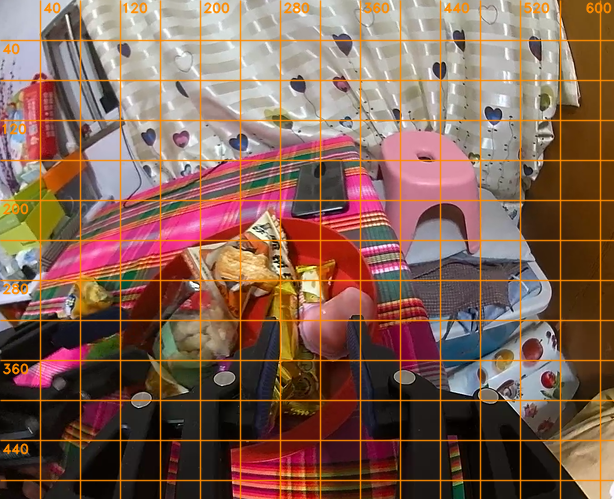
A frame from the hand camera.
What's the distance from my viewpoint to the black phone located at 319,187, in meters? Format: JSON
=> {"value_m": 0.402}
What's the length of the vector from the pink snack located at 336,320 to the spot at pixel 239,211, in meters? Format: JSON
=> {"value_m": 0.303}
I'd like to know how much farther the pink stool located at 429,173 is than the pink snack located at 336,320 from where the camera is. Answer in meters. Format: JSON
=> {"value_m": 0.322}
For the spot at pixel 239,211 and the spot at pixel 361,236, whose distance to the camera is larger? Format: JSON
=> {"value": "spot at pixel 239,211"}
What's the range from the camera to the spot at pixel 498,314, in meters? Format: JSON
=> {"value_m": 0.470}
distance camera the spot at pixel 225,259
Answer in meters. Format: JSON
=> {"value_m": 0.230}
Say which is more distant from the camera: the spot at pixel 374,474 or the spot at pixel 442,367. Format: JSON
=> {"value": "spot at pixel 442,367"}
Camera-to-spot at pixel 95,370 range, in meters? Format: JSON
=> {"value_m": 0.090}
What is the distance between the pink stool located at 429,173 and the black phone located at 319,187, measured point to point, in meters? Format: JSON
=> {"value_m": 0.239}
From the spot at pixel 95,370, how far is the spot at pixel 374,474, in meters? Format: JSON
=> {"value_m": 0.167}
